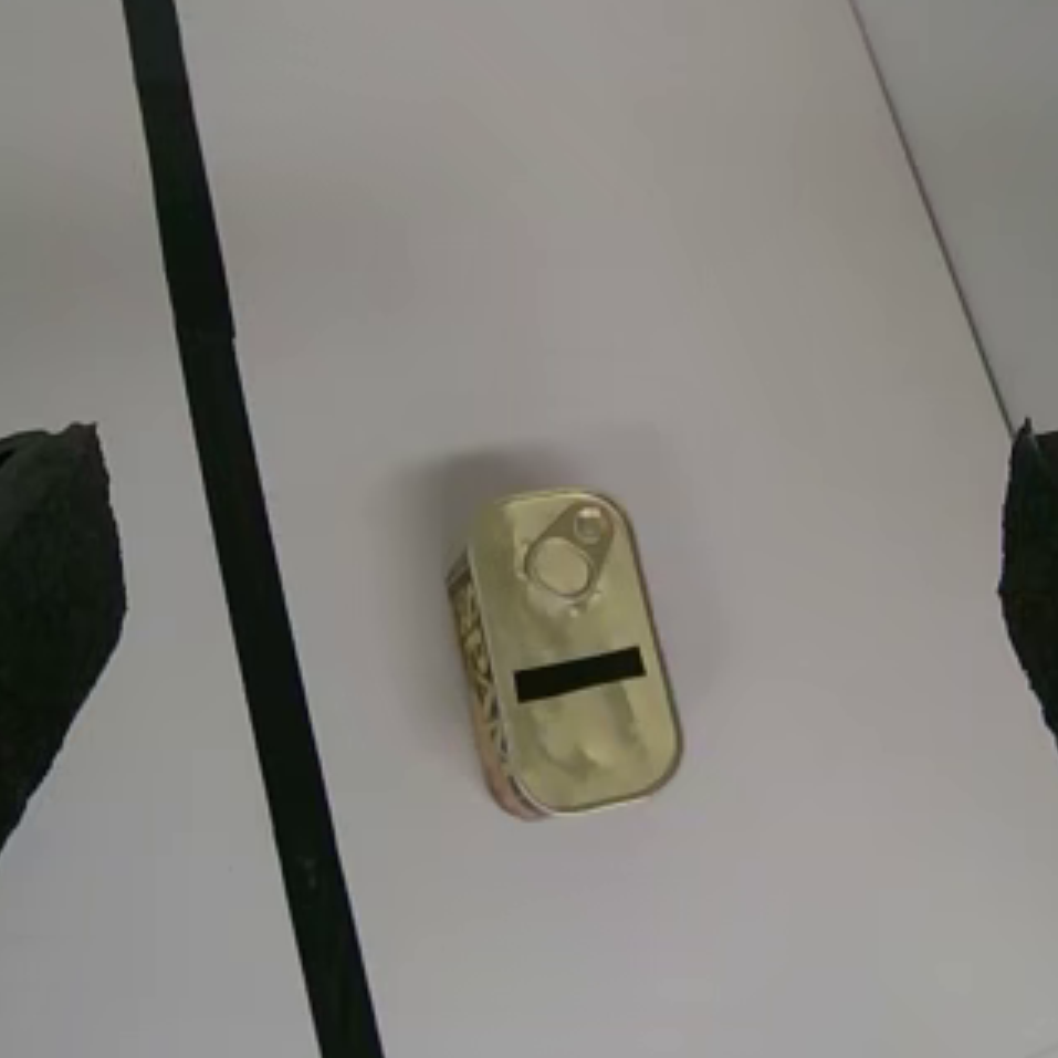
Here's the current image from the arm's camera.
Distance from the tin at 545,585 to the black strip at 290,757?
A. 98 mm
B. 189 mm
A.
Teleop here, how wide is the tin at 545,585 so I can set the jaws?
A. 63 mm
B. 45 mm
A.
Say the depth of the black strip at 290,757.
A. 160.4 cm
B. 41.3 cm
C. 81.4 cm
B.
